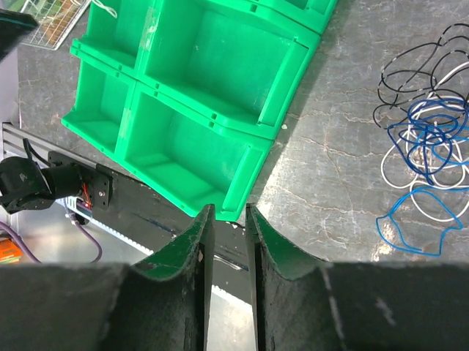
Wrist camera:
Operator: Gripper to the right of the green plastic six-compartment bin near <202, 74>?
a: No
b: Yes
Robot: b: Yes
Operator: Is the gripper located left or right of the green plastic divided tray near <199, 162> in the camera view?
a: right
b: left
Robot: a: right
Operator: Relative to where the green plastic six-compartment bin near <202, 74> is in the frame, is the green plastic divided tray near <199, 162> up or down?
a: up
b: down
Robot: b: down
Operator: Would the fingertips move past the green plastic six-compartment bin near <202, 74> with the gripper advancing 15 cm?
a: No
b: Yes
Robot: a: No
